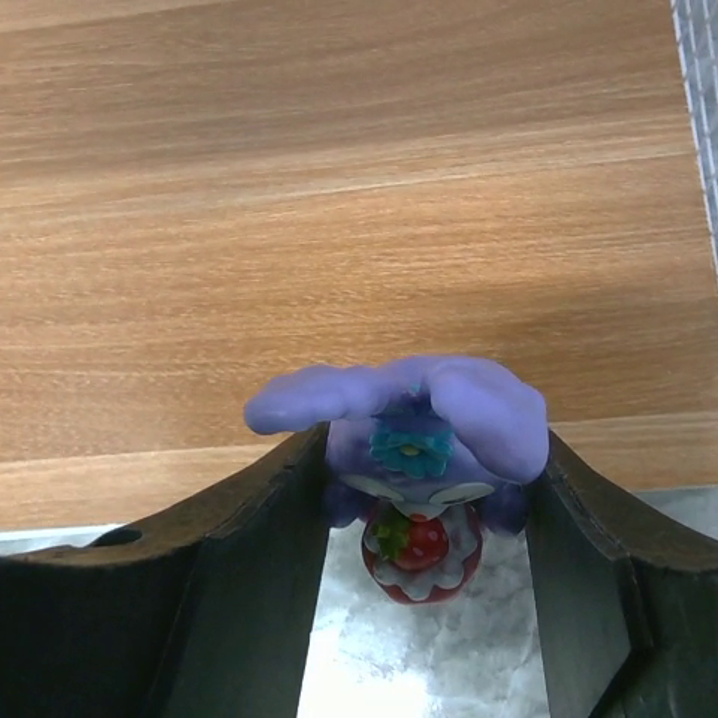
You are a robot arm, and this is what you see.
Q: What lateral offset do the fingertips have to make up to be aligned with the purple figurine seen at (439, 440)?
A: 4 millimeters to the right
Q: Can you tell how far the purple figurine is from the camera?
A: ~111 millimeters
